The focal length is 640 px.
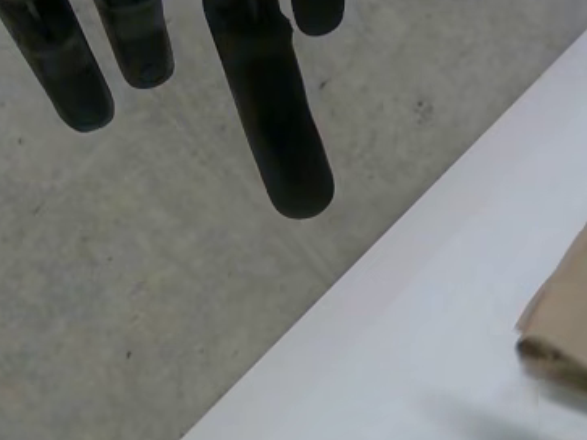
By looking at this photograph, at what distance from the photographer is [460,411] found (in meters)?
0.32

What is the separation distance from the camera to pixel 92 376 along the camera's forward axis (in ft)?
2.07

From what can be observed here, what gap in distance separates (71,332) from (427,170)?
42.0cm

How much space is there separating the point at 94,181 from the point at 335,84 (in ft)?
0.90

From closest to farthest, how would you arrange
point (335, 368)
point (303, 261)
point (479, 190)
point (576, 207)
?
point (576, 207), point (335, 368), point (479, 190), point (303, 261)

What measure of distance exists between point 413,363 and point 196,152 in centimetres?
35.4

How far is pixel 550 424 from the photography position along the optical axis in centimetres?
26.6

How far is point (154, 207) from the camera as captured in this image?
2.137ft

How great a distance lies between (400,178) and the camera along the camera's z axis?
2.373 feet

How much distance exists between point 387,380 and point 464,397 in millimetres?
86

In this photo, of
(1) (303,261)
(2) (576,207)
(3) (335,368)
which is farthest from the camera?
(1) (303,261)

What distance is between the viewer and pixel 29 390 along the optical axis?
61.5cm

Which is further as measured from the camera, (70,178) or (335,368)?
(70,178)

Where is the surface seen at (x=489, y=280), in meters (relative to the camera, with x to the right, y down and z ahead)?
(0.132, 0.041, 0.419)

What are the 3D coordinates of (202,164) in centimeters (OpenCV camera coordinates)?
(-9.2, -5.7, 66.6)

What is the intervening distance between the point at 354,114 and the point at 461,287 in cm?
32.0

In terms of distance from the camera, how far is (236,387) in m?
0.65

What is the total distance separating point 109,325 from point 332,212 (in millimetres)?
261

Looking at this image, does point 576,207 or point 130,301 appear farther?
point 130,301

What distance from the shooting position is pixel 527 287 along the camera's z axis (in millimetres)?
373

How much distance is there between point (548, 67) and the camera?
78.0cm

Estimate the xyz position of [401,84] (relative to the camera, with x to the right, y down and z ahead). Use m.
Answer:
(0.124, -0.153, 0.727)
